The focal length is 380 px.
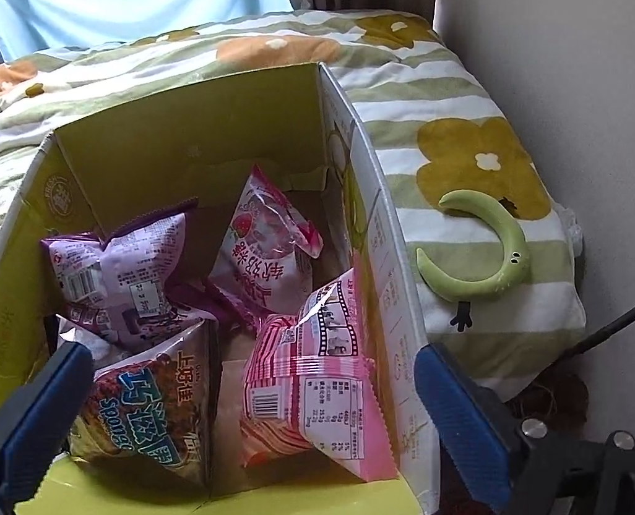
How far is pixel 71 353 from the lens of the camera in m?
0.09

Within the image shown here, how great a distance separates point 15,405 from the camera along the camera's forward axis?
6.2 centimetres

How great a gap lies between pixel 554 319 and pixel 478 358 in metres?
0.13

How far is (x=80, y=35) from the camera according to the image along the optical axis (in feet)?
3.48

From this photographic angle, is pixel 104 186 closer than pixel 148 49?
Yes

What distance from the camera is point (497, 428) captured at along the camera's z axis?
7.4 cm

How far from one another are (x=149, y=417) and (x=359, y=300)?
0.13 metres

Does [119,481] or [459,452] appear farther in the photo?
[119,481]

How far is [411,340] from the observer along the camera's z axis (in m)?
0.15

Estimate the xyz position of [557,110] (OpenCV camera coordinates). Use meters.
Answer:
(0.527, -0.293, 0.645)

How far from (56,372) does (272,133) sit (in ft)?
0.87

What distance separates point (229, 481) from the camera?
0.20 meters

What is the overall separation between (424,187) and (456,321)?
0.725 ft

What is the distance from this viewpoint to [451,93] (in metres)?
0.70

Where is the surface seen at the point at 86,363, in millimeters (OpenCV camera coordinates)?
(-65, 32, 91)

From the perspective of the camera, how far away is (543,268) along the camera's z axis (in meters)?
0.49

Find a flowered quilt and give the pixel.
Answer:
[188,77]

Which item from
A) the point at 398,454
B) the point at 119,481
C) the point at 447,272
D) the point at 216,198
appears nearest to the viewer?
the point at 398,454
